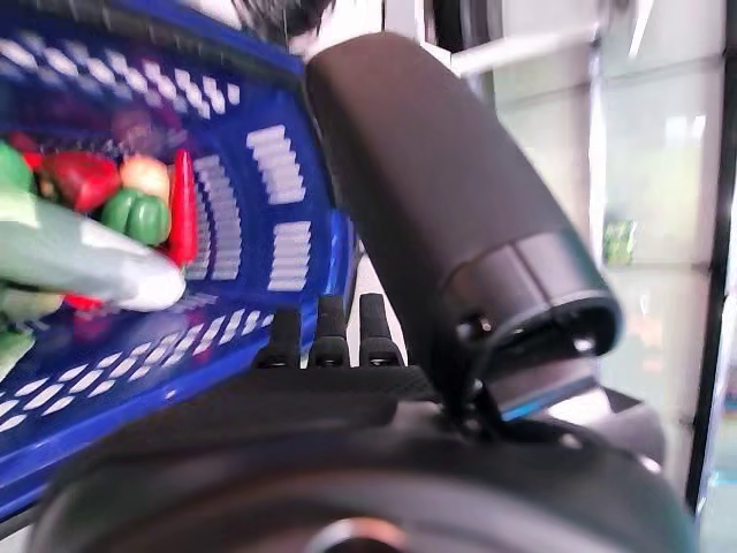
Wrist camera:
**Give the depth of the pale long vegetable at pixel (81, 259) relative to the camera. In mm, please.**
325

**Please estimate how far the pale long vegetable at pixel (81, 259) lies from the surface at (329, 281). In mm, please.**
239

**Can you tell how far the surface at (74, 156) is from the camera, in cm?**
39.0

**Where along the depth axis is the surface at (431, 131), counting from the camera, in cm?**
6.5

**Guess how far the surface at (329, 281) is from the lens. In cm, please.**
40.8

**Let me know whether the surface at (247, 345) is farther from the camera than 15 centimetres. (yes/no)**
yes

